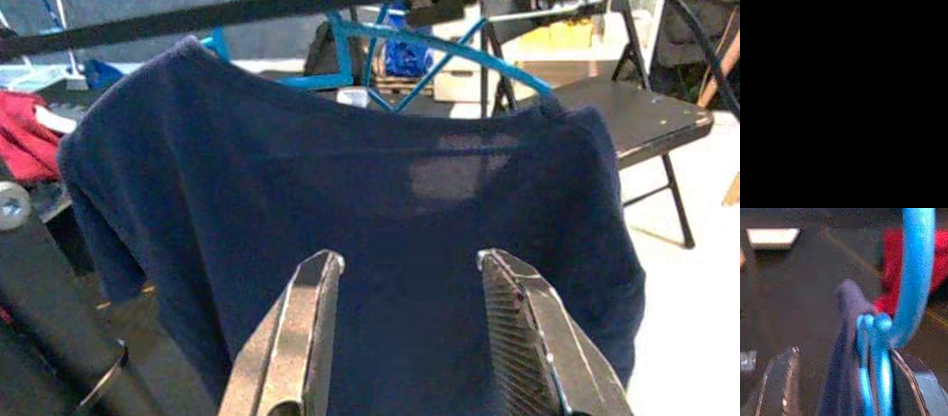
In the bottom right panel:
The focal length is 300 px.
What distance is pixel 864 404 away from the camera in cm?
11.0

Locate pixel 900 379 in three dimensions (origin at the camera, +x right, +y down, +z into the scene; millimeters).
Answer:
(16, 19, 86)

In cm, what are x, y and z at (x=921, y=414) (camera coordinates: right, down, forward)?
(1.9, 2.5, 7.2)

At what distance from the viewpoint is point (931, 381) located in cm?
8.1

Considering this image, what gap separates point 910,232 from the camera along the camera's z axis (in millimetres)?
75

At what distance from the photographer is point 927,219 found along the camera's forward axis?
0.240ft

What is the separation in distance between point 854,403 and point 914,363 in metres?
0.039

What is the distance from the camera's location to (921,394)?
0.252ft

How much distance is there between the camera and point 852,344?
12.4 cm

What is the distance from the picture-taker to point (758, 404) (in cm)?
7.5

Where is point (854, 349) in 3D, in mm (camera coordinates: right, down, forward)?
(4, 15, 123)

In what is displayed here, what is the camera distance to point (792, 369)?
89 mm

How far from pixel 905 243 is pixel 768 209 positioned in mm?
45

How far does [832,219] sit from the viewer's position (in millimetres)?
93
